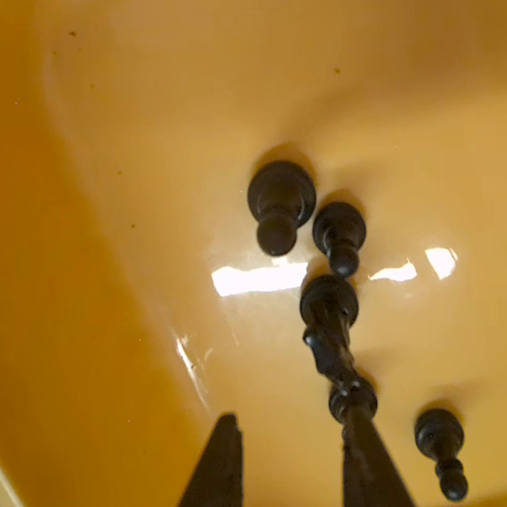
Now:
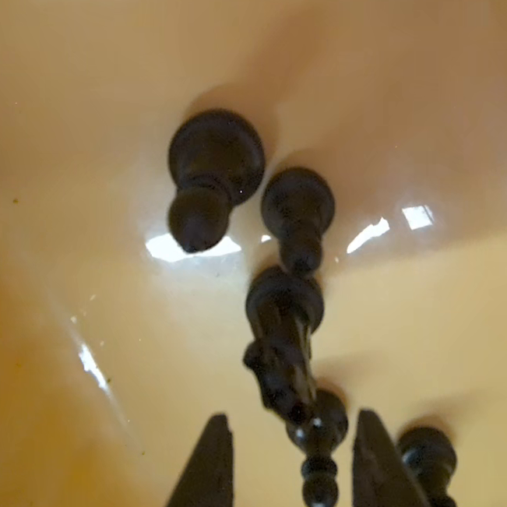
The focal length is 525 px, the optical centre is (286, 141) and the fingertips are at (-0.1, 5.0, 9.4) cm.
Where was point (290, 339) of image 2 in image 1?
[334, 328]
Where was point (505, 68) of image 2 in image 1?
[489, 134]
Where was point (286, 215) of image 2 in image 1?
[331, 235]
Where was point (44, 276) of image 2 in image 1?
[151, 281]
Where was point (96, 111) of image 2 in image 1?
[197, 162]
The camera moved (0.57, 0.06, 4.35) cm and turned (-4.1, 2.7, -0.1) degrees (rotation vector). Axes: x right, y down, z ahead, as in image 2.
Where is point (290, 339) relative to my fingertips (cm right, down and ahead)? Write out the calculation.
Match in image 1: (334, 328)
Lens distortion: small
Without the rotation = (334, 328) rotated by (4.1, -2.7, 0.1) degrees = (308, 286)
Disparity in y = 286 - 339 = -53 px
Pixels from centre = 286 - 141 = 145 px
Depth = (focal length × move down - pixels from centre × move ahead) / disparity = (525 × 0.06 - 145 × 4.35) / (-53) = (31.5 - 630.75) / (-53) = -599.25 / (-53) = 11.3 cm
Right of the camera ≈ 0.1 cm
Down from the camera ≈ 4.0 cm
Offset = (right, down, depth) - fingertips = (0.1, 4.0, 11.3) - (-0.1, 5.0, 9.4) = (0.2, -1.0, 1.9) cm
Is that point where the fingertips would close? no
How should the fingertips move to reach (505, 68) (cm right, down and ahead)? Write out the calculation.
Match in image 1: (489, 134)
Lens distortion: small
Without the rotation = (489, 134) rotated by (4.1, -2.7, 0.1) degrees = (462, 97)
Disparity in x = 462 - 505 = -43 px
Pixels from centre = 462 - 286 = 176 px
Depth = (focal length × move right - pixels from centre × move ahead) / disparity = (525 × 0.57 - 176 × 4.35) / (-43) = (299.25 - 765.6) / (-43) = -466.35 / (-43) = 10.8 cm
Right of the camera = (x - centre x) × depth / focal length = (505 - 286) × 10.8 / 525 = 4.5 cm
Down from the camera = (y - centre y) × depth / focal length = (68 - 141) × 10.8 / 525 = -1.5 cm
Offset = (right, down, depth) - fingertips = (4.5, -1.5, 10.8) - (-0.1, 5.0, 9.4) = (4.6, -6.5, 1.4) cm
Is that point where the fingertips would close? no
